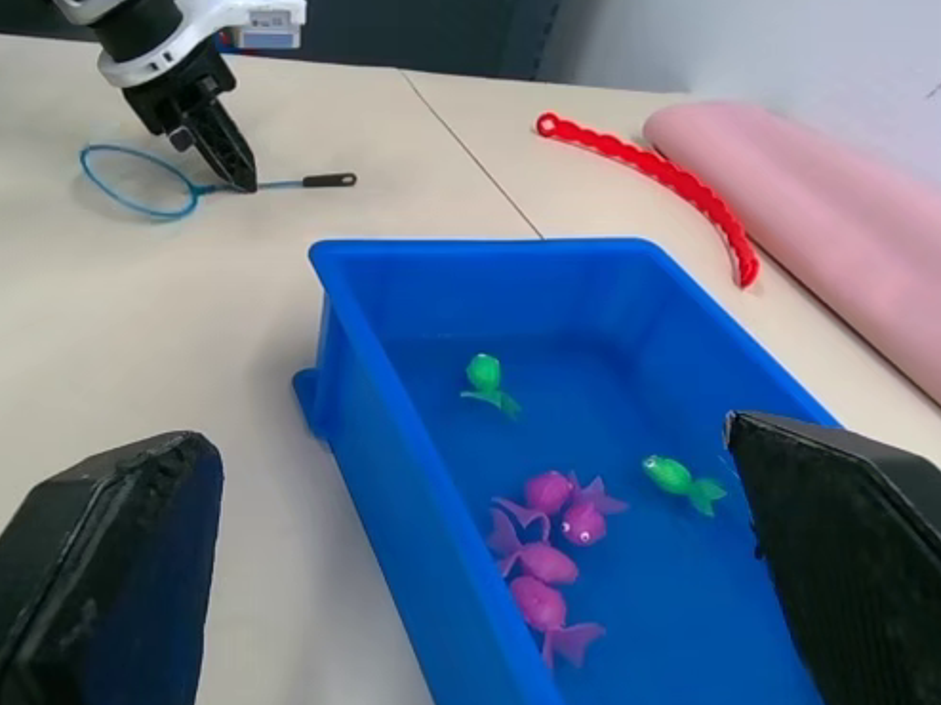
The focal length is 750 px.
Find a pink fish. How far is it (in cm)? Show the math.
Location: (541, 557)
Endpoints: (490, 536), (563, 584)
Size in the image = √((563 − 490)² + (584 − 536)²) = 87 px
Actual size ≈ 3.6 cm
Distance from the camera = focal length × actual size / size in the image = 750 × 3.6 / 87 = 31.0 cm
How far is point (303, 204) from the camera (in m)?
0.519
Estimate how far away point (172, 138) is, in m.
0.459
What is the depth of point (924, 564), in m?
0.062
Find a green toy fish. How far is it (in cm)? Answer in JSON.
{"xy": [486, 366], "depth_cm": 37.9}
